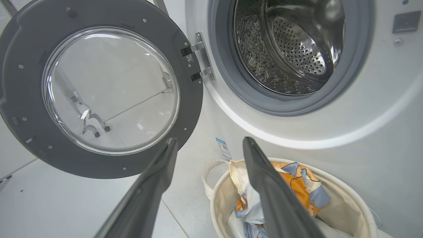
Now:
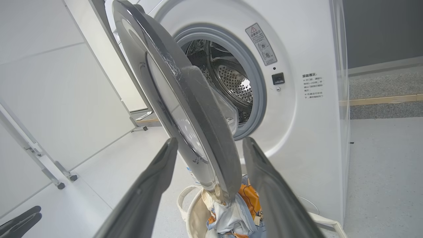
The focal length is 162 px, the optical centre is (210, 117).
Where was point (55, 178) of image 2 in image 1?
[93, 127]
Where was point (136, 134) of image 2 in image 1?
[165, 96]
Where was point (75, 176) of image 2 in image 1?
[108, 127]
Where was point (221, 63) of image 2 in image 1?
[279, 14]
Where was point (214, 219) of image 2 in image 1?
[244, 206]
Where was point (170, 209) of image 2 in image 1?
[193, 176]
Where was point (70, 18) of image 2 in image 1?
out of view
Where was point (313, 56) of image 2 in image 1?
out of view
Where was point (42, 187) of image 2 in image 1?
[81, 133]
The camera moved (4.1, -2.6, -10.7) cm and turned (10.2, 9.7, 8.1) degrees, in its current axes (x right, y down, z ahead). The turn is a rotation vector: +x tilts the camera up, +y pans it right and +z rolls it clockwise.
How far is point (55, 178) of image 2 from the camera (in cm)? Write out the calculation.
In image 1: (93, 127)
Lens distortion: too large to triangulate
Depth ~ 148.8 cm
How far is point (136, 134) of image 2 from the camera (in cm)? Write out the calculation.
In image 1: (165, 96)
Lens distortion: small
With the camera's turn undone = (165, 96) rotated by (-10.2, -9.7, -8.1) degrees = (133, 133)
Shift in x = 133 - 136 = -3 px, too small to triangulate
Depth ~ 207.8 cm
